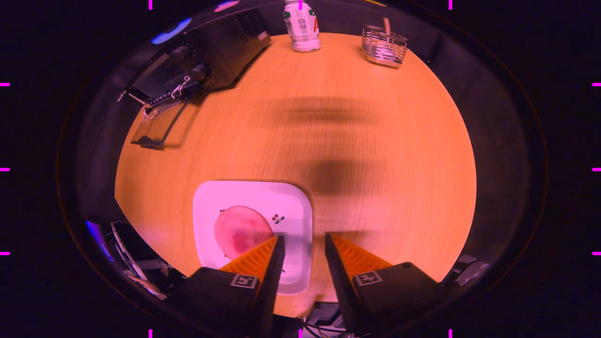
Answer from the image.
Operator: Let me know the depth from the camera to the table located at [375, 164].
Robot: 0.149 meters.
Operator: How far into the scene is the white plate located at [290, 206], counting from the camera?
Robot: 0.158 meters.
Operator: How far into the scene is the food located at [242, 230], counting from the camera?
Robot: 0.160 meters.
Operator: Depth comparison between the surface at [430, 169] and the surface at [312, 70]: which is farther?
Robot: The surface at [312, 70].
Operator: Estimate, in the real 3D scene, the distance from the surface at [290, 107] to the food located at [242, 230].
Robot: 0.188 meters.
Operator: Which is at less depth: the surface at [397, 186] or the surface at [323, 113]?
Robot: The surface at [397, 186].
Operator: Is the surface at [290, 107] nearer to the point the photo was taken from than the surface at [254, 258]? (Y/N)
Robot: N.
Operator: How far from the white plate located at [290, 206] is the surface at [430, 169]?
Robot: 0.168 meters.
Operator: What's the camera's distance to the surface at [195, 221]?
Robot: 0.169 meters.
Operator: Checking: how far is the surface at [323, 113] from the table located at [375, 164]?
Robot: 0.092 meters.
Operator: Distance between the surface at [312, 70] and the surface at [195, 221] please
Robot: 0.321 meters.
